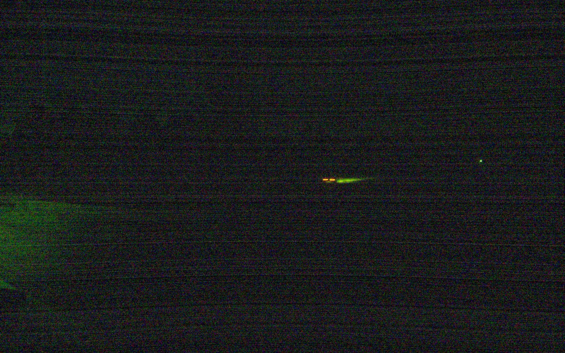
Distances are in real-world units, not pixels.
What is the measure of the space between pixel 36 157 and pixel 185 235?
39.3 meters

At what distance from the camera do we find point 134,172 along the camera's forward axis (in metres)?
20.9

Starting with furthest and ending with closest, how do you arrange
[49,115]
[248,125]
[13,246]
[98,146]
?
[49,115]
[248,125]
[98,146]
[13,246]

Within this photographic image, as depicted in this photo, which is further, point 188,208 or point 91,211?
point 91,211

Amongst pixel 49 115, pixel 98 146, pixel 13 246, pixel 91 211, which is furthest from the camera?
pixel 49 115

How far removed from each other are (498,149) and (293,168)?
170ft

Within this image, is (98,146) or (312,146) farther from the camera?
(312,146)

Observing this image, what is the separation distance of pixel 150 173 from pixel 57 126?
163 feet

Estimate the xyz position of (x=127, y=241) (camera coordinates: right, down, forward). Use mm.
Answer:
(-4187, 1547, 7781)

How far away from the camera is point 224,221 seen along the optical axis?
255 inches

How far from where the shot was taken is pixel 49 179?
27080 mm

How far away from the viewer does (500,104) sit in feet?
16.3

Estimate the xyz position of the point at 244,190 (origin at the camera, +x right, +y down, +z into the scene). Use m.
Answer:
(-2.66, 0.55, 20.15)

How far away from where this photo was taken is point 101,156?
25191 mm

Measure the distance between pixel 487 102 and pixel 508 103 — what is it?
40cm

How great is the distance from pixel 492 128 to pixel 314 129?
73.4 m

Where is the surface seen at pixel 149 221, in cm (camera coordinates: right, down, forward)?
(-399, 114, 867)

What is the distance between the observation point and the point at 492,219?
16.6 ft

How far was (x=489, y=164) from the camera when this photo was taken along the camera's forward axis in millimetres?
5096

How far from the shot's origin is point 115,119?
63.7 metres

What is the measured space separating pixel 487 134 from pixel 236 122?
149ft

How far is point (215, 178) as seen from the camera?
20.2 metres
